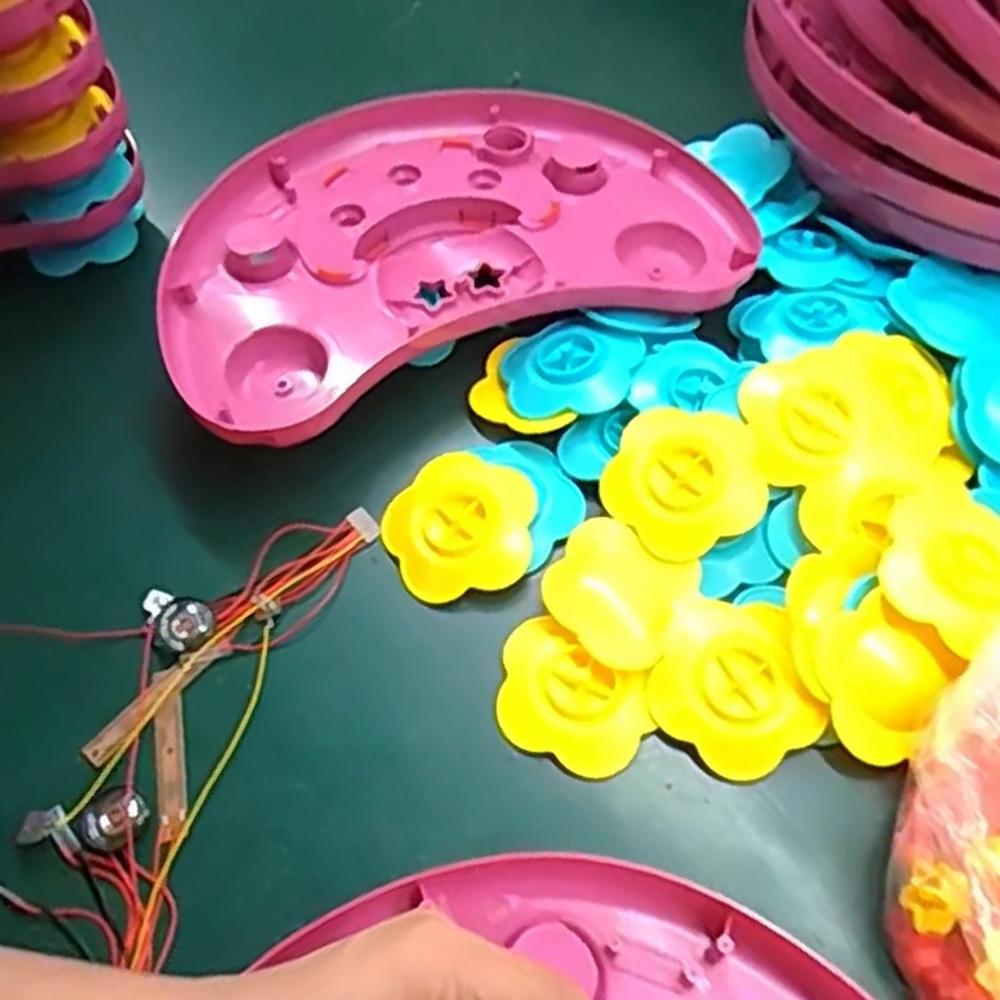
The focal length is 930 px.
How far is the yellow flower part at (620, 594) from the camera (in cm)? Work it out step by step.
Opposite edges: (542, 579), (663, 650)
Actual span ≈ 6.8 cm
Apparent span = √((663 − 542)² + (650 − 579)²) = 140 px
Distance from the camera = focal length × actual span ÷ apparent span = 930 × 6.8 ÷ 140 = 45.2 cm
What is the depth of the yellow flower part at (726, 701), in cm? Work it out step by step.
Opposite edges: (734, 605), (734, 782)
Actual span ≈ 8.2 cm
Apparent span = 782 − 605 = 177 px
Distance from the camera = focal length × actual span ÷ apparent span = 930 × 8.2 ÷ 177 = 43.1 cm
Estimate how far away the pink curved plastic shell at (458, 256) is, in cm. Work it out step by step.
Opposite edges: (165, 361), (725, 181)
Actual span ≈ 35.3 cm
Apparent span = √((725 − 165)² + (361 − 181)²) = 588 px
Distance from the camera = focal length × actual span ÷ apparent span = 930 × 35.3 ÷ 588 = 55.8 cm
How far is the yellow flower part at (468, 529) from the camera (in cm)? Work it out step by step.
Opposite edges: (380, 520), (533, 520)
Actual span ≈ 7.9 cm
Apparent span = 533 − 380 = 153 px
Distance from the camera = focal length × actual span ÷ apparent span = 930 × 7.9 ÷ 153 = 48.0 cm
